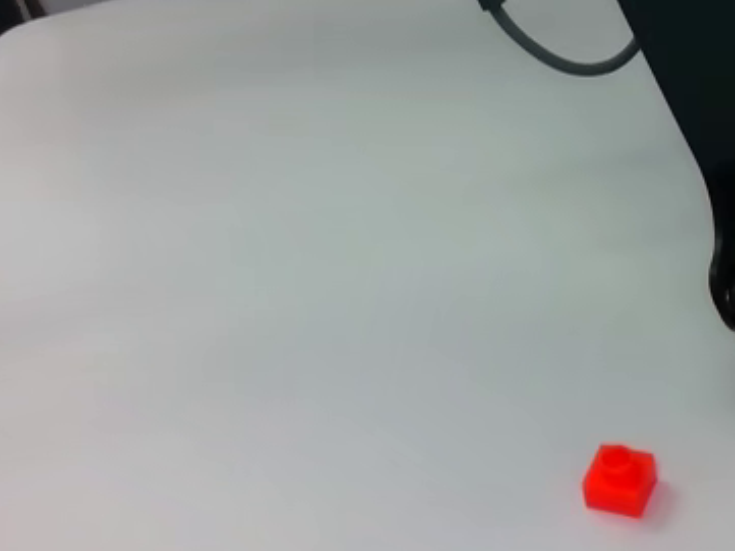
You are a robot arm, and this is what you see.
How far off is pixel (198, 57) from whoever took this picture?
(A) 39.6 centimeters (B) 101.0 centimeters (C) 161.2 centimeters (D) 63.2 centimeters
D
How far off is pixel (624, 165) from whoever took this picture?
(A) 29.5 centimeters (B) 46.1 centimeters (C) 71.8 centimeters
B
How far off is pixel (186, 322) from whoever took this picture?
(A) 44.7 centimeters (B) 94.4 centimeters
A
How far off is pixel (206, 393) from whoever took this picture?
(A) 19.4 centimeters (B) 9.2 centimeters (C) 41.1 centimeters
C
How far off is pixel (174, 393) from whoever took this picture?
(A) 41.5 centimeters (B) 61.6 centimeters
A
